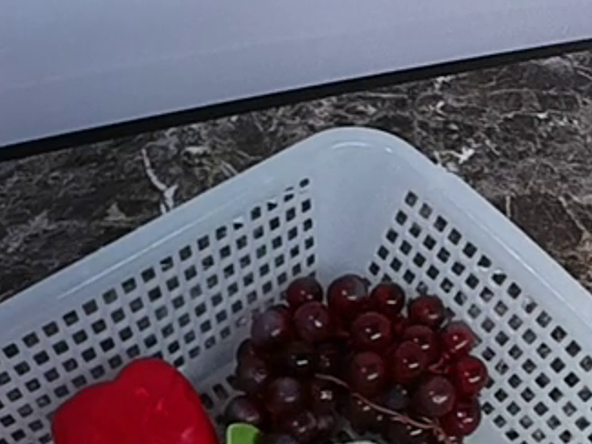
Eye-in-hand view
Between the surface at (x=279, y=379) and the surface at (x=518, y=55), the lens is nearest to the surface at (x=279, y=379).
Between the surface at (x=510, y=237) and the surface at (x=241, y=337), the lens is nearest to the surface at (x=510, y=237).
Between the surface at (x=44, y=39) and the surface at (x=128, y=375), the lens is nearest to the surface at (x=128, y=375).
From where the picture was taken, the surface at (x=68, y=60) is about 42.4 cm away.
